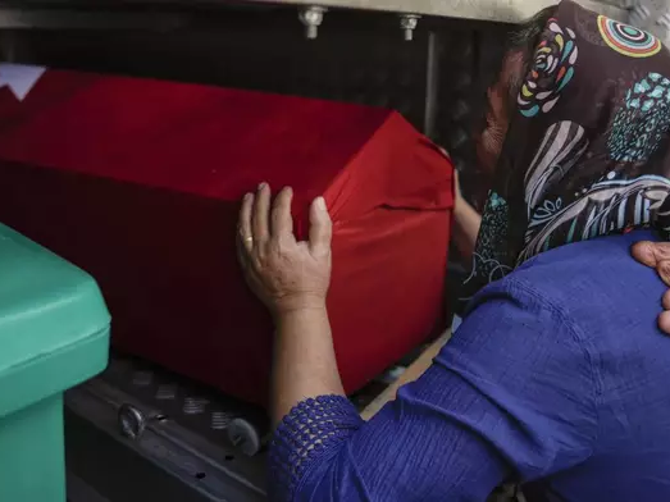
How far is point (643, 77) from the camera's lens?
849mm

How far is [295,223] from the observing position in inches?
40.4

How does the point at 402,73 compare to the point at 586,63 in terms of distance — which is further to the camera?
the point at 402,73

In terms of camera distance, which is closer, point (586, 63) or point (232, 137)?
point (586, 63)

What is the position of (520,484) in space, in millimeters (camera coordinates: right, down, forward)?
(252, 318, 963)

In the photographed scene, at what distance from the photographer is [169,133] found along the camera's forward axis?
122 centimetres

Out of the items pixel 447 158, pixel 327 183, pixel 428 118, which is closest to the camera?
pixel 327 183

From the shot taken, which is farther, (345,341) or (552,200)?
(345,341)

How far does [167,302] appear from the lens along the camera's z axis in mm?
1192

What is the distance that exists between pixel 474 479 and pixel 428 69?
1001 millimetres

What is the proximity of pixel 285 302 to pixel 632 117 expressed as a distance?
1.69 ft

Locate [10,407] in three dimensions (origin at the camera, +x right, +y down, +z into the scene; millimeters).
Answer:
(-297, 144, 663)

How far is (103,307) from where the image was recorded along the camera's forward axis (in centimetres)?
73

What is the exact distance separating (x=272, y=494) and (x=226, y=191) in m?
0.44

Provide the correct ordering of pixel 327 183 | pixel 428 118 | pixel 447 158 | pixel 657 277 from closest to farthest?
pixel 657 277 < pixel 327 183 < pixel 447 158 < pixel 428 118

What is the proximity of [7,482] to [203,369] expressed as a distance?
1.64 feet

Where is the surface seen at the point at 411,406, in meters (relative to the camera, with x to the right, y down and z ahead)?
(0.09, 0.17, 0.80)

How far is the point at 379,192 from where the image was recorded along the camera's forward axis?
110 centimetres

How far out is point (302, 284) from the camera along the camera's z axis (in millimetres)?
1010

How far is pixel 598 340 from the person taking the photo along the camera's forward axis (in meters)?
0.76

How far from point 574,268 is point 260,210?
44 centimetres

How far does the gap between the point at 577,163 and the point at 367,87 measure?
823 millimetres

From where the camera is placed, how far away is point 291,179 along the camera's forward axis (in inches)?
41.5
